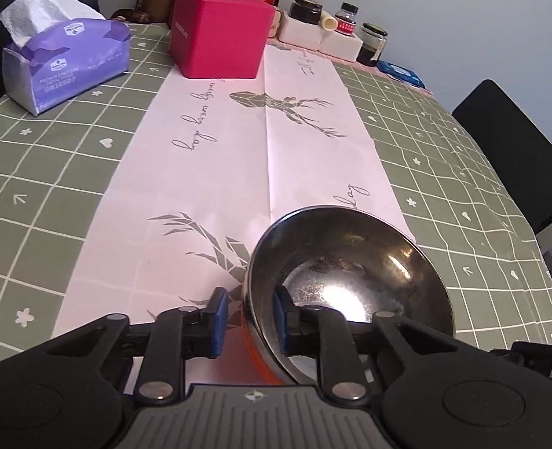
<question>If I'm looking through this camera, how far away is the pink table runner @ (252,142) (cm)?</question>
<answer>~34.8 centimeters</answer>
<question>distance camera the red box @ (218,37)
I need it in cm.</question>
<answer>~38.6 centimeters</answer>
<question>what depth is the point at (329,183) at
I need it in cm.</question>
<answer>~33.8 centimeters</answer>
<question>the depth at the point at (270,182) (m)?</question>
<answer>~0.312 meters</answer>
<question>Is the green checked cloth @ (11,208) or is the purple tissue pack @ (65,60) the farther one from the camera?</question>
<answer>The purple tissue pack</answer>
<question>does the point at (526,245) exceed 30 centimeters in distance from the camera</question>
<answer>Yes</answer>
